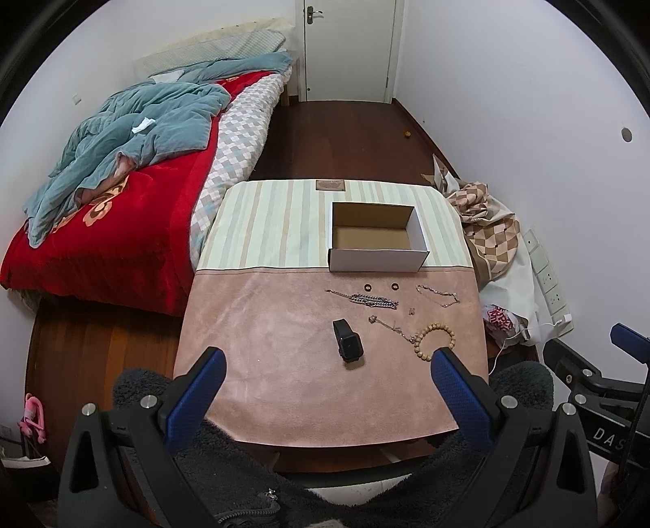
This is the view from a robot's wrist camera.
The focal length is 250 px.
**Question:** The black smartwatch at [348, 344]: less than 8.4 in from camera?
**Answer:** no

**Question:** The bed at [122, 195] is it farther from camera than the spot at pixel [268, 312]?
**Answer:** yes

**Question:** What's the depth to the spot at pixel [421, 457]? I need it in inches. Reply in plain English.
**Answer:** Roughly 13.3 in from the viewpoint.

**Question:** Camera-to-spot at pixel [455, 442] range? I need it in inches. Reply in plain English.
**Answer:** Around 11.1 in.

